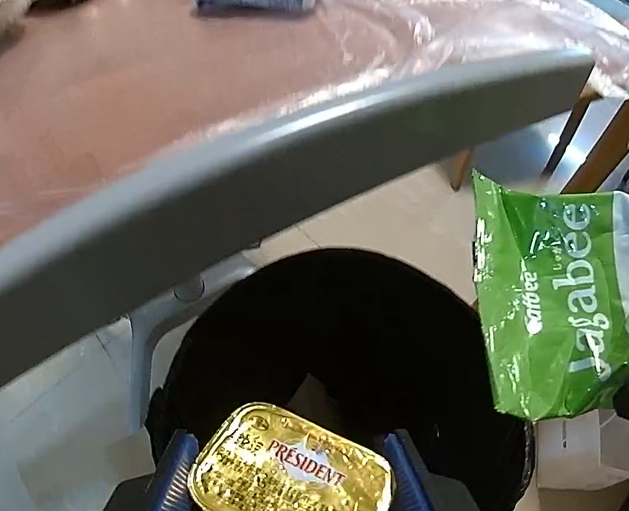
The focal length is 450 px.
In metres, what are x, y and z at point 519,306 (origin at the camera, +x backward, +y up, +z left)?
(-0.125, -0.013, -0.062)

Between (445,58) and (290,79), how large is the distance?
6.9 centimetres

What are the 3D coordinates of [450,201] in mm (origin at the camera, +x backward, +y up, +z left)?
(-1273, 170, -401)

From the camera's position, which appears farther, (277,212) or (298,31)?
(298,31)

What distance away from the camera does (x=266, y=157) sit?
108 mm

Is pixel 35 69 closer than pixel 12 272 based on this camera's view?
No

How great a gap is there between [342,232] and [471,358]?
0.896 m

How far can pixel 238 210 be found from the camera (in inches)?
4.56

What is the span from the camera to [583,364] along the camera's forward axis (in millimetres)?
107

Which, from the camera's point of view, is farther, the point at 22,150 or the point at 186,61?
the point at 186,61

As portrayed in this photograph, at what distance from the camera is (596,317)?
116 millimetres

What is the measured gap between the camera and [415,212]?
1.236m

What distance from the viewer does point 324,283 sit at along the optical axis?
1.012 ft

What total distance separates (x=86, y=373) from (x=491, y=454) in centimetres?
92.2

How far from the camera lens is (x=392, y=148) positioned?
13.6cm

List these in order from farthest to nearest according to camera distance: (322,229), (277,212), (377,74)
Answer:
(322,229) > (377,74) > (277,212)

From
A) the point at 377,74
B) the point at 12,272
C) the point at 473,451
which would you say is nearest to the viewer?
the point at 12,272

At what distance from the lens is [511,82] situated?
0.475ft

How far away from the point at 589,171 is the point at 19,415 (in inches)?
49.11

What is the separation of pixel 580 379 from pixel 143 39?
0.718 feet

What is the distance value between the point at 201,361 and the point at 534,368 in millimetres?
208

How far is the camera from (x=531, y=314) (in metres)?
0.123

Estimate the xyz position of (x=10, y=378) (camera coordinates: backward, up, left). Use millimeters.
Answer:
(-99, -31, 85)
